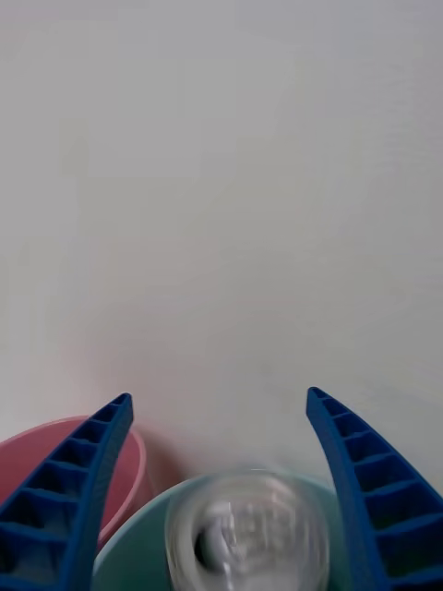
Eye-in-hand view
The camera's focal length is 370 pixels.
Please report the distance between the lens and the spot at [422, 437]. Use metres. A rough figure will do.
Roughly 0.19 metres.

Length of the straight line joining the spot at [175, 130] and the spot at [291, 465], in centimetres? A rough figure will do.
Roughly 23 centimetres.

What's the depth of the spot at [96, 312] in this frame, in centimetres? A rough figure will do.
Roughly 30 centimetres.

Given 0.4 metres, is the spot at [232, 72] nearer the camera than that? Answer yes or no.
Yes.

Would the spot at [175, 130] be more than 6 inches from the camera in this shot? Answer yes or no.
Yes.

